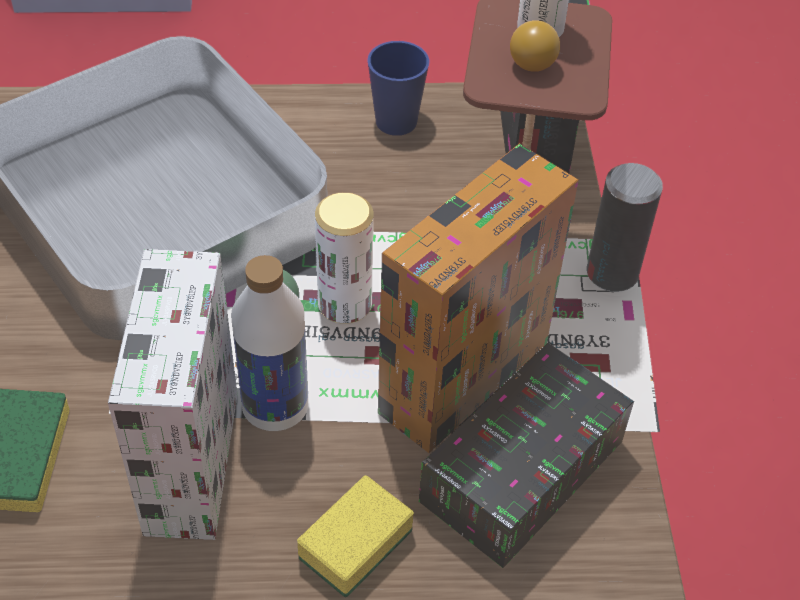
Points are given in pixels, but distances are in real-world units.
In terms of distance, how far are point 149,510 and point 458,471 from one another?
10.08 inches

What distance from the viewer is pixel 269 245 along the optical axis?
1225 millimetres

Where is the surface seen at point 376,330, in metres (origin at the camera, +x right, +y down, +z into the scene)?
(-0.023, 0.030, 1.209)

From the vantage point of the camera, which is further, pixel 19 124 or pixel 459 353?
pixel 19 124

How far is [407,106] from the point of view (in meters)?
1.349

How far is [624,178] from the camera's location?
3.811ft

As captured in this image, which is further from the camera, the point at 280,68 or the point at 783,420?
the point at 280,68

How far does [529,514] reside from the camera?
101.9 cm

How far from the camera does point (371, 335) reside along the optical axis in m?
1.205

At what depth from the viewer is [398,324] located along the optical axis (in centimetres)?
102.4

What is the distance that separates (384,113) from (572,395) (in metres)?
0.431

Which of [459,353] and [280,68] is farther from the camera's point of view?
[280,68]

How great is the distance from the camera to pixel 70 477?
1.095 m

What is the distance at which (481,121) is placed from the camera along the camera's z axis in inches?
55.31

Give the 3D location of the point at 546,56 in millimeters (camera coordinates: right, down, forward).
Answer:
(124, -205, 1054)

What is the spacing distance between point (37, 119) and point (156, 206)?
0.536 feet

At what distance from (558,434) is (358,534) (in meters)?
0.189

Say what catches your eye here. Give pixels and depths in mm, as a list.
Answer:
- can (623,226): 1172 mm
